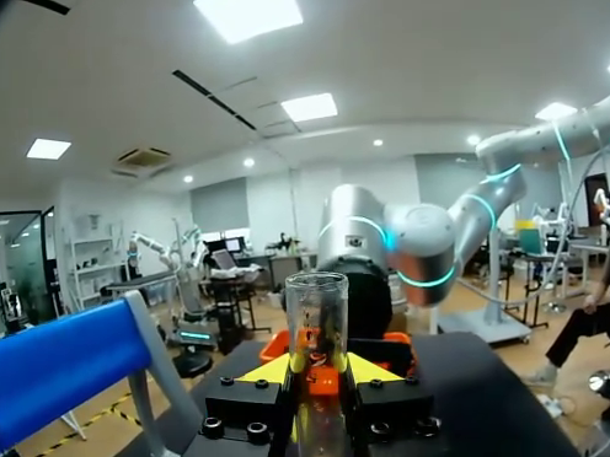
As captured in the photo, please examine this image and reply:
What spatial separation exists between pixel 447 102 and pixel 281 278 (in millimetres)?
3540

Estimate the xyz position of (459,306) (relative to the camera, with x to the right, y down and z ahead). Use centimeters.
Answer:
(195.4, 94.6, 278.4)

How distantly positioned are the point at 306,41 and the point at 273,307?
3.471 meters

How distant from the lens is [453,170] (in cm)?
487.0

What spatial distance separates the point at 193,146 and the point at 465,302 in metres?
4.508

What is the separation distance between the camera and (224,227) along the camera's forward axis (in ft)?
19.159

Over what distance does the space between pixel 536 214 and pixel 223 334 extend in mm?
5931

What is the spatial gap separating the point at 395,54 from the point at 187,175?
4.227m

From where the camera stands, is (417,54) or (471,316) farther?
(471,316)

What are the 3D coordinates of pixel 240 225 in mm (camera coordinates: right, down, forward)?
(-1446, -85, 5757)

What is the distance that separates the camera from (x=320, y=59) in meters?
2.036

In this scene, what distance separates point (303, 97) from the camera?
273.5 centimetres

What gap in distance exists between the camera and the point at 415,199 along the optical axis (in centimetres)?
504.8

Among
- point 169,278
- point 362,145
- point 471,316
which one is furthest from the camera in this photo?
point 362,145

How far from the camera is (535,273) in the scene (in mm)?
2934

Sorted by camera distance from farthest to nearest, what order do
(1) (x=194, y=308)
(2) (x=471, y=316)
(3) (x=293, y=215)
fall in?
(3) (x=293, y=215) → (1) (x=194, y=308) → (2) (x=471, y=316)

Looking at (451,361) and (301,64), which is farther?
(301,64)

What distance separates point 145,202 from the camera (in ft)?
15.849

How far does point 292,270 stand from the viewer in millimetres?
4003

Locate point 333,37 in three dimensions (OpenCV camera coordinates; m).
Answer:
(0.211, -1.590, 1.719)

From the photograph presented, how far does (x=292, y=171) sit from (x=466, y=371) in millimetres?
5376

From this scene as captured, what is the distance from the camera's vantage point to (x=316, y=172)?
17.670ft

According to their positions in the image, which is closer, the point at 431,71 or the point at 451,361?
the point at 451,361
